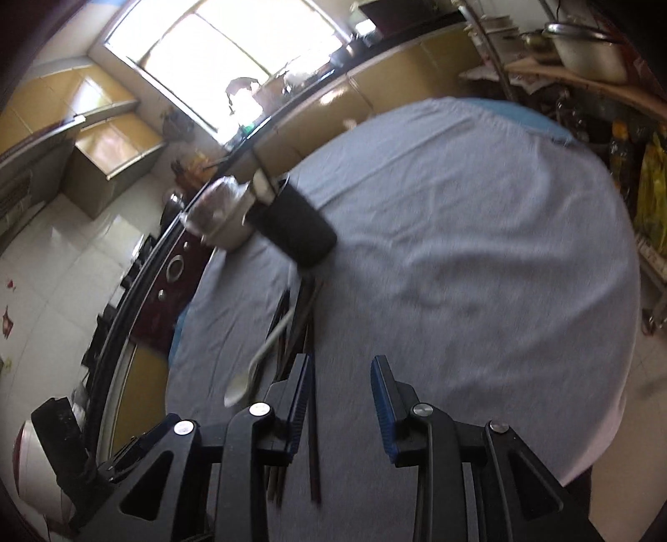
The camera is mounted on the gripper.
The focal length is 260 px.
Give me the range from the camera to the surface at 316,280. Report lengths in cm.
31.0 centimetres
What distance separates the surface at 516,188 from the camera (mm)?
190 millimetres
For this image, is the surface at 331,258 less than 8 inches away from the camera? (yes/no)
No
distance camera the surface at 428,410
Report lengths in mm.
75 millimetres
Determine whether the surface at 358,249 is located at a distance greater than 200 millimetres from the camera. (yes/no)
Yes
